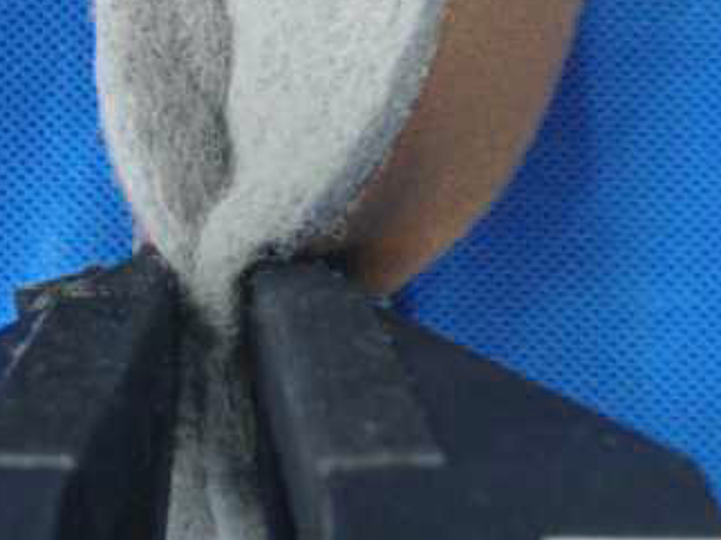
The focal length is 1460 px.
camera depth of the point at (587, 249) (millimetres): 180
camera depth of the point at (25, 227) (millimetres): 169
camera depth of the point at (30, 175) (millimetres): 169
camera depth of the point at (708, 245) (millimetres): 181
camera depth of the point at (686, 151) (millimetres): 181
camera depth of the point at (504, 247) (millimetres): 182
